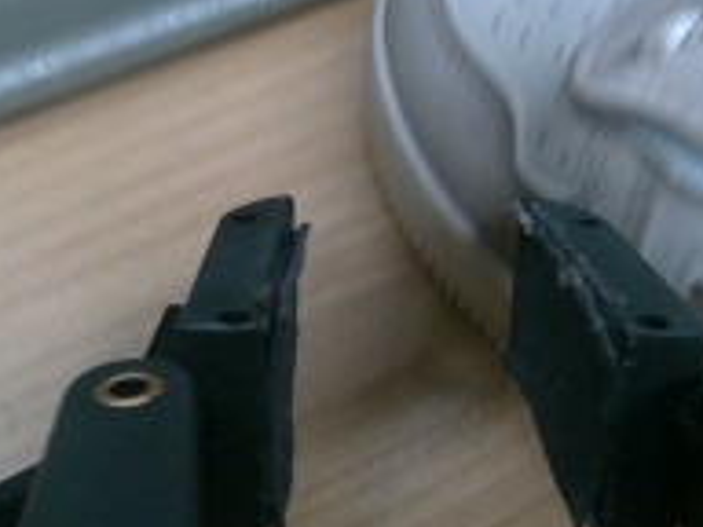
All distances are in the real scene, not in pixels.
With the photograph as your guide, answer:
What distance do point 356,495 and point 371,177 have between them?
56mm

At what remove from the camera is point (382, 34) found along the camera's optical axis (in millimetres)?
133

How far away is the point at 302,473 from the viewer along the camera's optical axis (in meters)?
0.120

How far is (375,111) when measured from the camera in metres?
0.128

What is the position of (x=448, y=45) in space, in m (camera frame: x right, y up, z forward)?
(0.015, 0.033, 0.120)

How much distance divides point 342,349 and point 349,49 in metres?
0.063

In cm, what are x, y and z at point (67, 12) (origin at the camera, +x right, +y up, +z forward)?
(-5.7, 5.0, 15.5)

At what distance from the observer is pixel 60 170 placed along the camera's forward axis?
5.57 inches

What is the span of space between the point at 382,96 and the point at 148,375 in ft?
0.229

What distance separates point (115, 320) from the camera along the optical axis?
0.425 ft

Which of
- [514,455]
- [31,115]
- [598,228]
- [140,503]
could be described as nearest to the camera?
[140,503]

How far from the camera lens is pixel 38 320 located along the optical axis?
0.423 ft

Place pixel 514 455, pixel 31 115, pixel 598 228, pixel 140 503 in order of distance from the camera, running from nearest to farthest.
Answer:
1. pixel 140 503
2. pixel 598 228
3. pixel 514 455
4. pixel 31 115

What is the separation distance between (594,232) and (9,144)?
0.106 metres

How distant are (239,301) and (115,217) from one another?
0.068 metres

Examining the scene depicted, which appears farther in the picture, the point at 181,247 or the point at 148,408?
the point at 181,247

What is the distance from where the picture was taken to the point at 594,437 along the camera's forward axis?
3.02 inches

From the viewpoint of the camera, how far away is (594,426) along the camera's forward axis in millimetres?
77

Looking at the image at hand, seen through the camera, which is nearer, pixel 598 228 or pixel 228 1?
pixel 598 228

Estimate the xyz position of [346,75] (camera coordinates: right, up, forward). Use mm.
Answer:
(-1, 37, 154)

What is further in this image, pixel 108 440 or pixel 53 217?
pixel 53 217

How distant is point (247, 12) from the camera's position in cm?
15.4

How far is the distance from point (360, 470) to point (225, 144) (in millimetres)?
63
